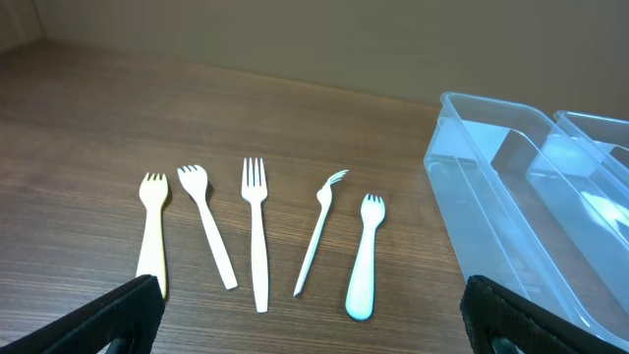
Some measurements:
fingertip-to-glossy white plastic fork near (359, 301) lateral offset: Right 37 mm.
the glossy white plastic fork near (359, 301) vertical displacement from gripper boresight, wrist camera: Down 132 mm.
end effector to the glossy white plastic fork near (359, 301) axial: 118 mm.
